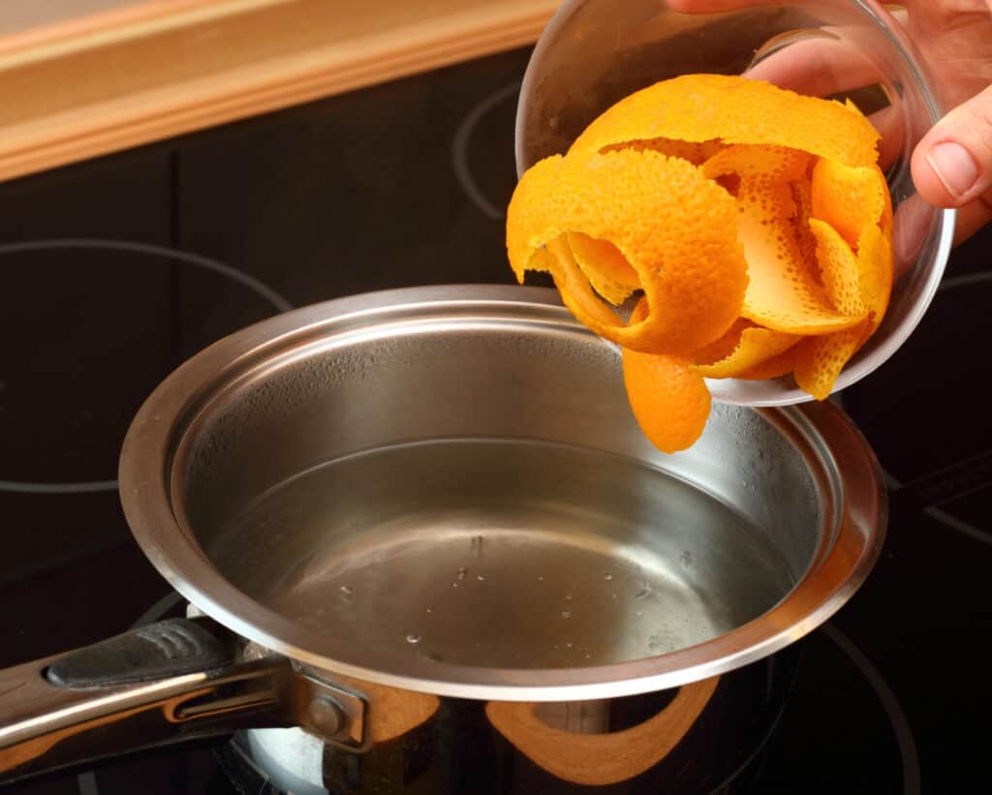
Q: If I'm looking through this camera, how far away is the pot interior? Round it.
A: The camera is 59 cm from the pot interior.
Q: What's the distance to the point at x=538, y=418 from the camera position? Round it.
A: Around 60 cm.
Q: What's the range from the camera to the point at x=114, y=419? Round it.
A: Somewhere near 62 cm.
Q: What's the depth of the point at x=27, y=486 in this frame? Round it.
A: That's 59 cm.
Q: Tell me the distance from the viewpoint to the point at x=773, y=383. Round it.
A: Roughly 53 cm.
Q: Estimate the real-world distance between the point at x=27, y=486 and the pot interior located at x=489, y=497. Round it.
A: Roughly 12 cm in a straight line.
